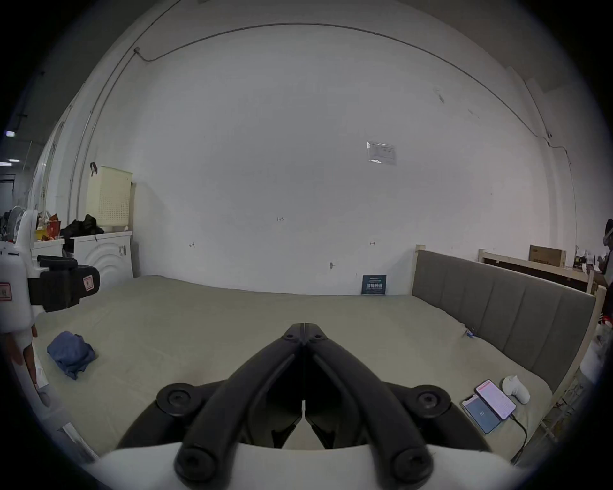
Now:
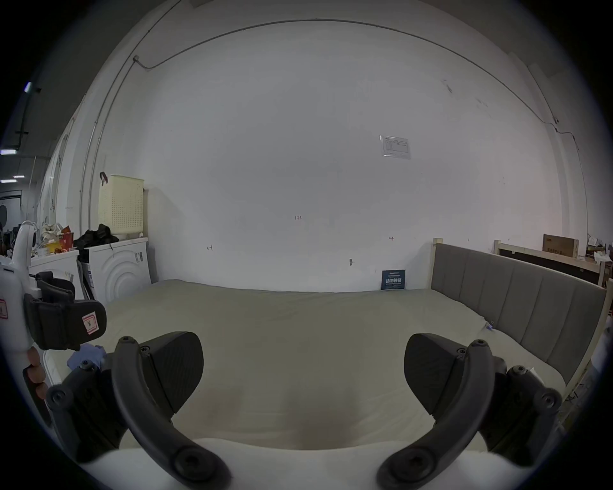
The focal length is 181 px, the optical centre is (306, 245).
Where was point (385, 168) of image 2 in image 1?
[370, 174]
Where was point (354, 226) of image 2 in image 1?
[336, 230]
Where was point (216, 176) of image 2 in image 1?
[203, 173]
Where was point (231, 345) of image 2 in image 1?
[205, 341]
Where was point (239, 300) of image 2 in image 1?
[218, 298]
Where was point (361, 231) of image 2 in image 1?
[343, 235]
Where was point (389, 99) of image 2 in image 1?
[380, 106]
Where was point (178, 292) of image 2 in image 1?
[159, 287]
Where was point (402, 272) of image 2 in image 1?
[383, 277]
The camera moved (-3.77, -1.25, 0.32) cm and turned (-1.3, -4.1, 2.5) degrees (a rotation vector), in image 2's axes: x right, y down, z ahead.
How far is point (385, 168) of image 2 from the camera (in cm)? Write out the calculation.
Same point in image 1: (370, 174)
Lens distortion: too large to triangulate
Estimated depth ≈ 105.9 cm
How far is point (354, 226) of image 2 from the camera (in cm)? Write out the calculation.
Same point in image 1: (336, 230)
Lens distortion: small
Corrected for the turn = (336, 230) rotated by (1.3, 4.1, -2.5) degrees = (349, 224)
Shift in x = 349 - 354 = -5 px, too small to triangulate
Estimated depth ≈ 111.3 cm
